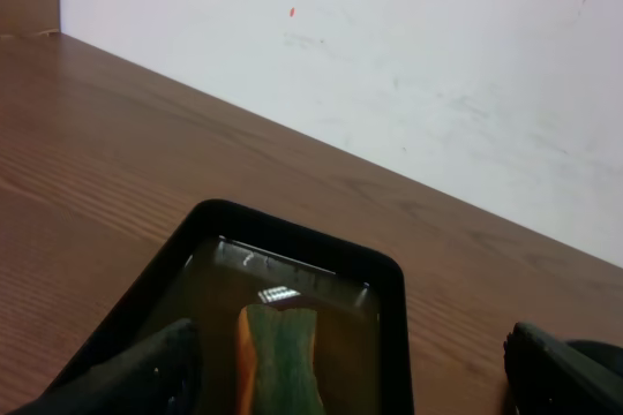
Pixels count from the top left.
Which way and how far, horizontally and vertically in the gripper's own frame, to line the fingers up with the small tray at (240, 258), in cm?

Left 10.0 cm; down 11.4 cm

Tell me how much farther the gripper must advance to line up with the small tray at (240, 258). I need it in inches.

8.1 in

